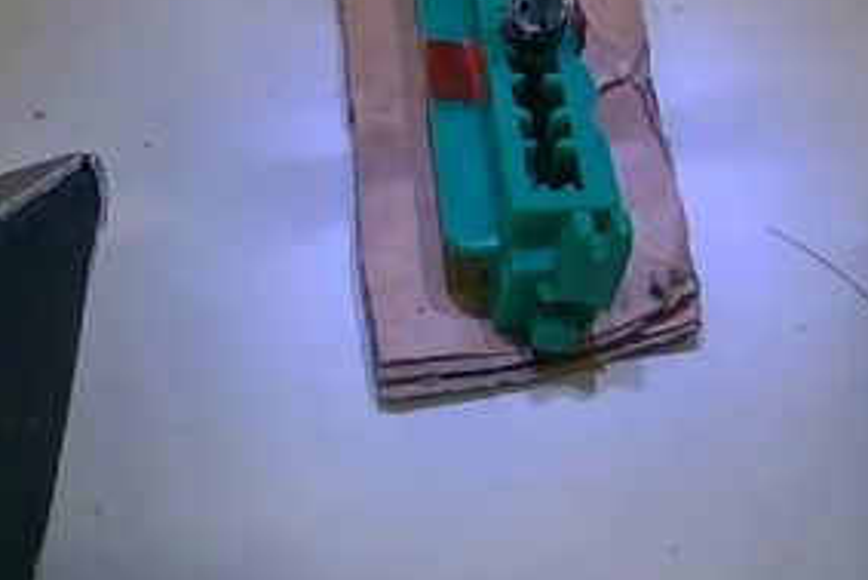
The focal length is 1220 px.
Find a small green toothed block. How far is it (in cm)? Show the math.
Pixel: (526, 185)
Edges: (430, 117), (591, 79)
Span in pixels = sqrt((591 - 430)^2 + (117 - 79)^2) = 165 px
Physical span: about 1.3 cm
Depth = focal length * physical span / span in pixels = 1220 * 1.3 / 165 = 9.6 cm
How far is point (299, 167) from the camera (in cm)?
11.0
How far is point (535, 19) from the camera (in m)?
0.097
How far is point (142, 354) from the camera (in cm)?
9.8
